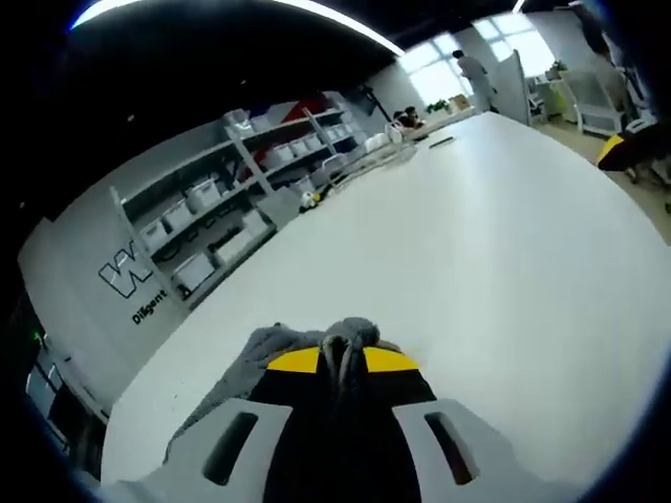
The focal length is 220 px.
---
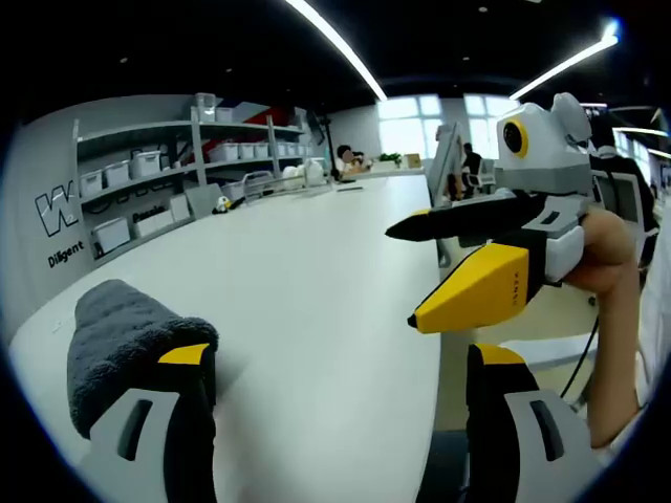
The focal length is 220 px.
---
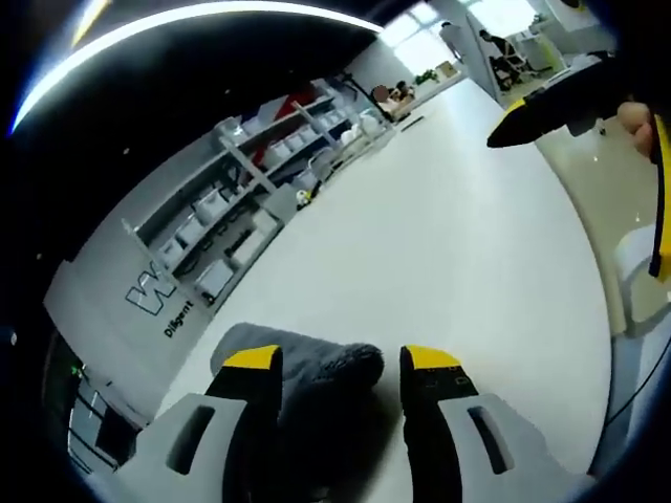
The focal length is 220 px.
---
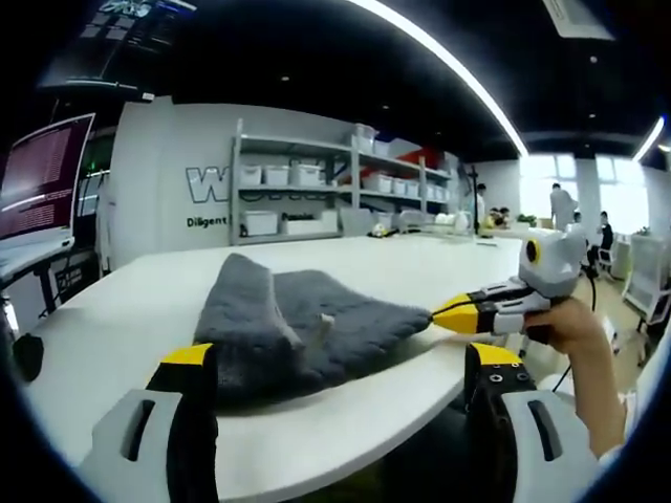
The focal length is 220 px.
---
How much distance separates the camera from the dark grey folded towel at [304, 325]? 24 cm.
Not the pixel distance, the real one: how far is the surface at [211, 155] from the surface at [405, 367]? 306 cm.
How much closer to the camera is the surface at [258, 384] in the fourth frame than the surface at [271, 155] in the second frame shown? 306 cm.
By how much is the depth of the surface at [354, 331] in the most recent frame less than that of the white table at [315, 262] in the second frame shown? 5 cm.
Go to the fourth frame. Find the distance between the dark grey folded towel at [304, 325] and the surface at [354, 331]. 6 cm.
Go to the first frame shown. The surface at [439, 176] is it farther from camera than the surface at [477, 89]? No.
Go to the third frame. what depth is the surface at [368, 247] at 30 cm.
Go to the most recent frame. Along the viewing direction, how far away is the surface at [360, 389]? 15 cm.
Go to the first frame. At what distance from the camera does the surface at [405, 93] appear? 446 cm.
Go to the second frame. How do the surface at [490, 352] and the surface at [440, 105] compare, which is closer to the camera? The surface at [490, 352].
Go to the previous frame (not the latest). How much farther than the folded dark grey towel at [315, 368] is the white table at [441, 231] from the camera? 8 cm.
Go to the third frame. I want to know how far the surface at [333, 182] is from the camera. 115 cm.
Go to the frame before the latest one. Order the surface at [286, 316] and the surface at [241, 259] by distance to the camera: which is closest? The surface at [286, 316].
